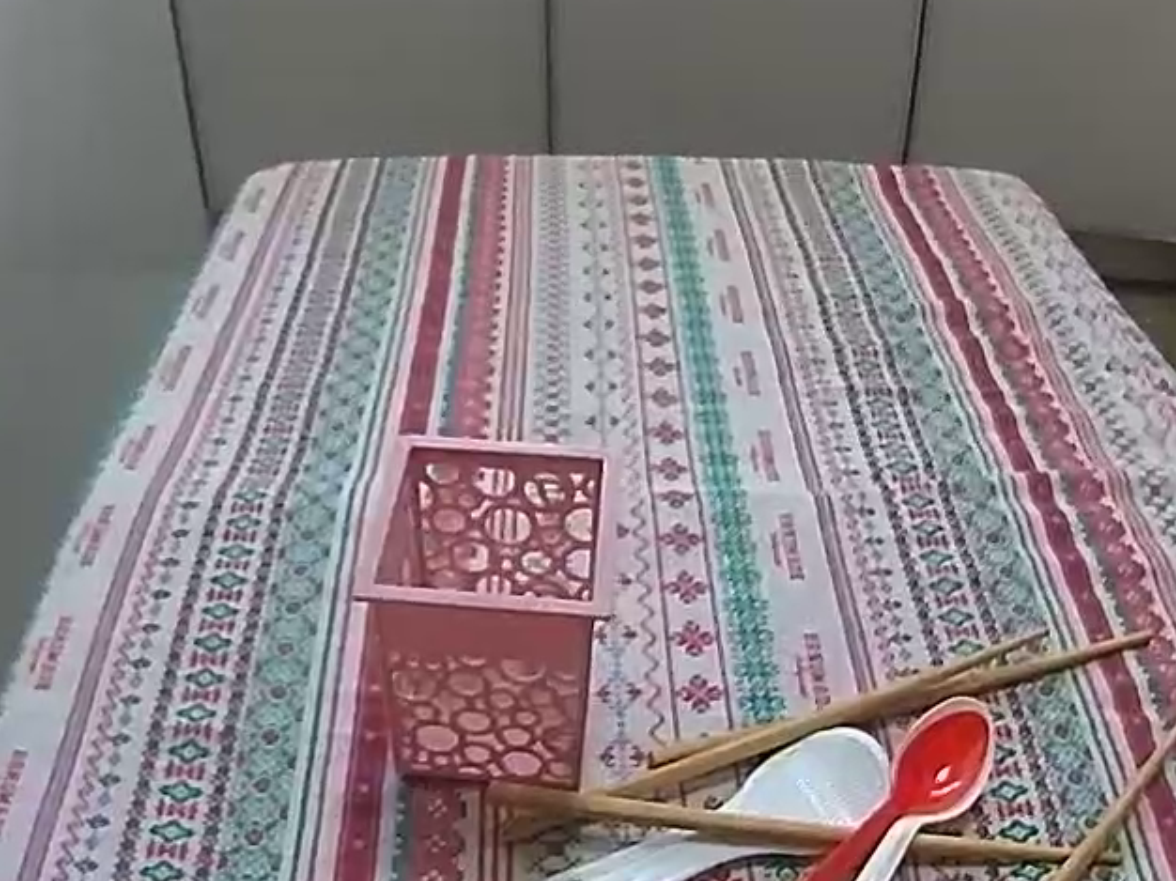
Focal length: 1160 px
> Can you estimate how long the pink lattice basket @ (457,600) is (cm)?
~12.0 centimetres
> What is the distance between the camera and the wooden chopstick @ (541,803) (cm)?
~39.2 centimetres
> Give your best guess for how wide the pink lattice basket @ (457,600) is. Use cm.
~7.1 centimetres
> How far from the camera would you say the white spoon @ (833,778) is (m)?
~0.400 metres
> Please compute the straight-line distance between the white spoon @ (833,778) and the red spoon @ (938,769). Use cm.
~4.0 centimetres
